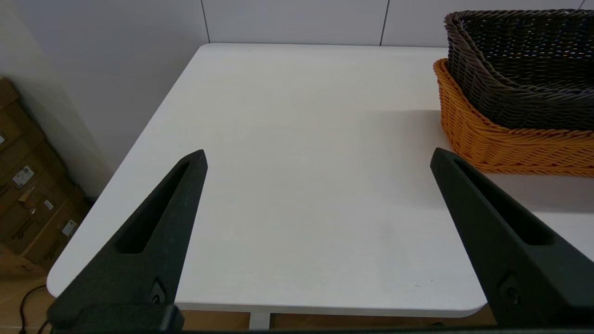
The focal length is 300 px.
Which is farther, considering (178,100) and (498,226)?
(178,100)

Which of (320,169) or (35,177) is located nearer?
(320,169)

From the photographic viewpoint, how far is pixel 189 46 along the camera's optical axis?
0.682m

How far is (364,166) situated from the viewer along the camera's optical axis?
40.6 centimetres

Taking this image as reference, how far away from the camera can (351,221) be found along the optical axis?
342mm

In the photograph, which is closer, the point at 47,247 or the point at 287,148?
the point at 287,148

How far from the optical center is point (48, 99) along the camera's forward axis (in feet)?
2.625

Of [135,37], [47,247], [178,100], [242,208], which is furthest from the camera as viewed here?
[47,247]

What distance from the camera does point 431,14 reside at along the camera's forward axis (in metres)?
0.643

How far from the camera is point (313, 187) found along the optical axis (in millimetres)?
376

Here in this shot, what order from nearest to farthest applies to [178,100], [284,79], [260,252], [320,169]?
[260,252] < [320,169] < [178,100] < [284,79]

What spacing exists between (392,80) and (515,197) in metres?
0.308

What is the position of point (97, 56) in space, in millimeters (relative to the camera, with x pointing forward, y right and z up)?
(696, -480, 270)

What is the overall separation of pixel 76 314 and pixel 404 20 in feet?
2.442

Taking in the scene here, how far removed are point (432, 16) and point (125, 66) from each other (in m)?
0.717

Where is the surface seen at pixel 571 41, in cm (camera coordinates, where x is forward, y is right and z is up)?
(44.9, 40.8, 19.7)

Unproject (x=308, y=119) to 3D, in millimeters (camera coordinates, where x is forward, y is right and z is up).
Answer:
(480, 11, 82)

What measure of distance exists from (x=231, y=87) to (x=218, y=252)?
0.335 m

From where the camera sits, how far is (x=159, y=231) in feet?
0.250

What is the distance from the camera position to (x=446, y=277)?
29.6 cm

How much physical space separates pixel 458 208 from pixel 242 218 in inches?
10.61

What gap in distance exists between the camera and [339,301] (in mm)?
276

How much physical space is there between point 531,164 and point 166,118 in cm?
52.2
